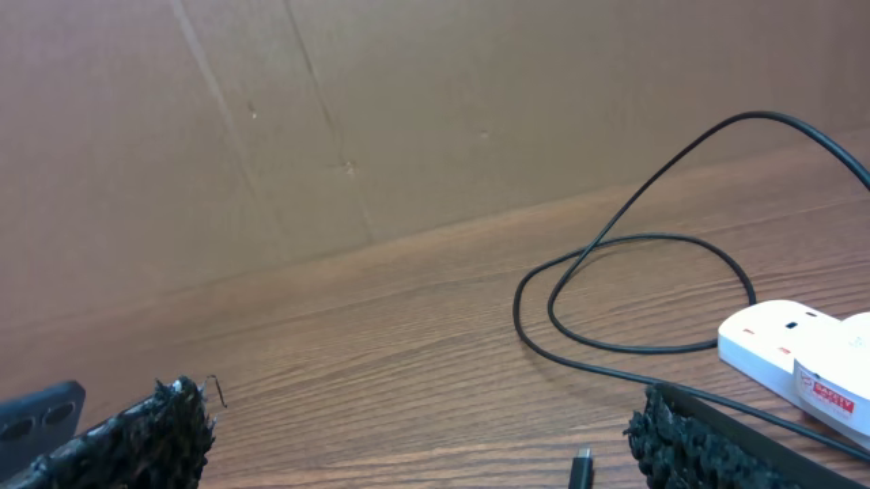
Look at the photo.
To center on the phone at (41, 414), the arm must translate left.
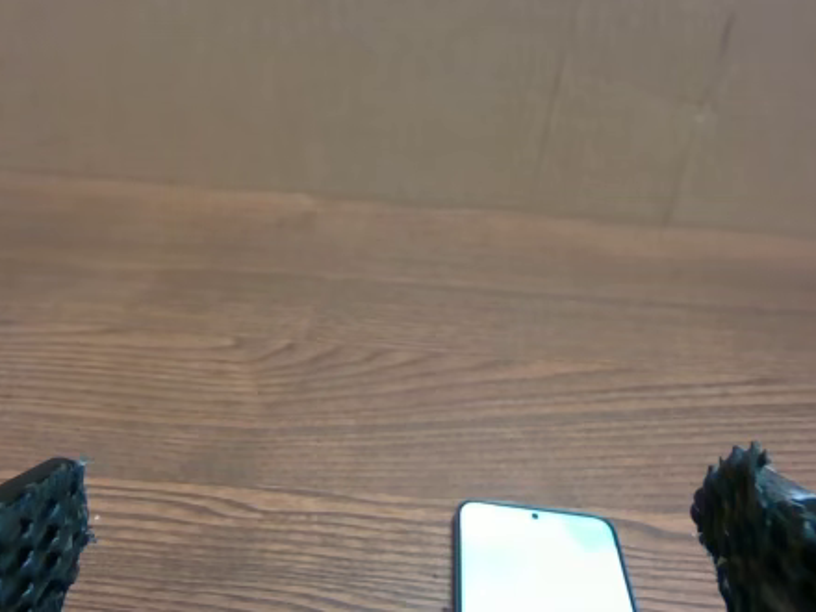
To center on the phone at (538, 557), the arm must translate right.
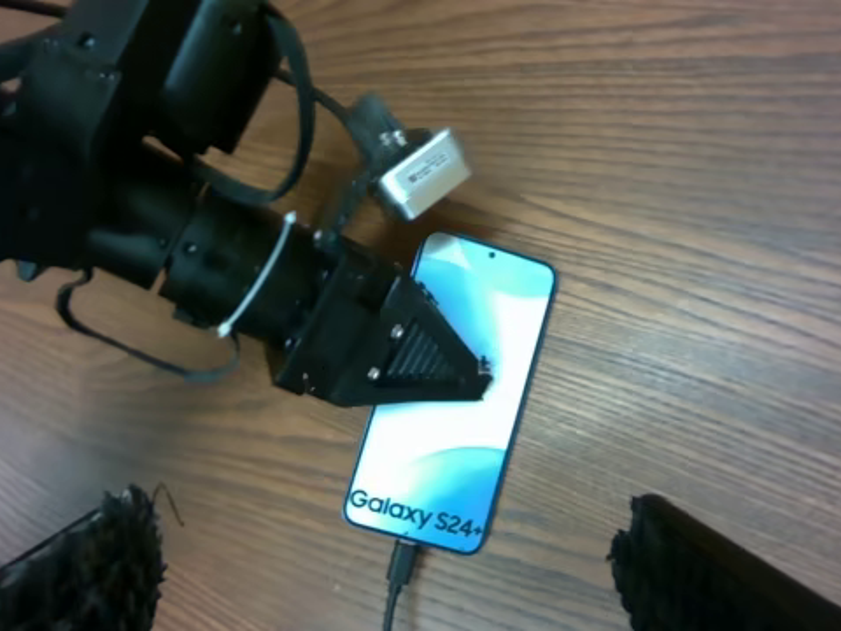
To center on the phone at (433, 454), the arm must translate right.
